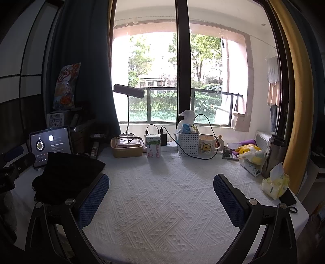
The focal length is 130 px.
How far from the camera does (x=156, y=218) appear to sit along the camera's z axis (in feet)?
0.905

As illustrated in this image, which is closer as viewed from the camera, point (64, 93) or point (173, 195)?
point (173, 195)

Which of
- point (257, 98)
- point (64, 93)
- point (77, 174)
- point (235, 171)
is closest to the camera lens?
point (77, 174)

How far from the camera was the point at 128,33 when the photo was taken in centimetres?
152.2

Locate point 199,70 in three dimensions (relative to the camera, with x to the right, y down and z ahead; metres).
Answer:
(0.653, -1.169, 1.828)

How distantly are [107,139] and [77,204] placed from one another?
57.5cm

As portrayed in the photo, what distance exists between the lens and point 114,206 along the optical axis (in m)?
0.301

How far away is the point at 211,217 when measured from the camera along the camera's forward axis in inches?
10.35

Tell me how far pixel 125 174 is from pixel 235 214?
0.440m

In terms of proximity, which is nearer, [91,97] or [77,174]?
[77,174]

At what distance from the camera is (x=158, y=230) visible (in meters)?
0.239

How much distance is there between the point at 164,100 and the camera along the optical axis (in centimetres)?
205.7

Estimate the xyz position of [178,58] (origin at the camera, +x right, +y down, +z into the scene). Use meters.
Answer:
(0.092, -0.442, 0.585)

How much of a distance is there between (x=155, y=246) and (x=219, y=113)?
2280 mm

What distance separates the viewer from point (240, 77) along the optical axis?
1.709 meters

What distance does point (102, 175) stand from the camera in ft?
0.323

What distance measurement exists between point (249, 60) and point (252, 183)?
227.7cm
